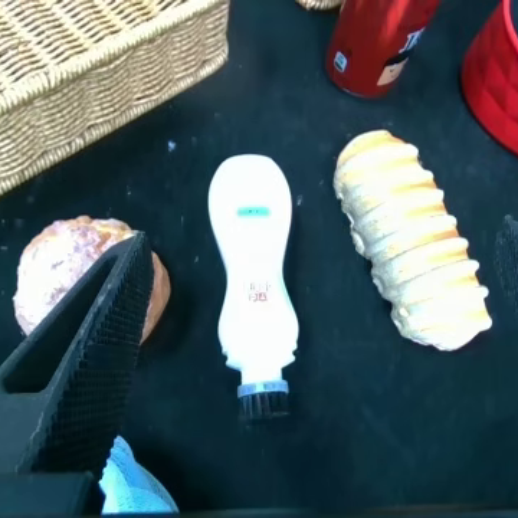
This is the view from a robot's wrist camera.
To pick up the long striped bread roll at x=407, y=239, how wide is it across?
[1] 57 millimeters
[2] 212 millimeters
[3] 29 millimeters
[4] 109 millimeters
1
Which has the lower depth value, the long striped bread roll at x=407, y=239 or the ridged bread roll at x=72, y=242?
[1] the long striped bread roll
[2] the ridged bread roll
2
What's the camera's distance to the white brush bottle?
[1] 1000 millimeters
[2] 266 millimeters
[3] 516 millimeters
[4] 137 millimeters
2
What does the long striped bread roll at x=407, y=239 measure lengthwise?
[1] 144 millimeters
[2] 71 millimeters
1
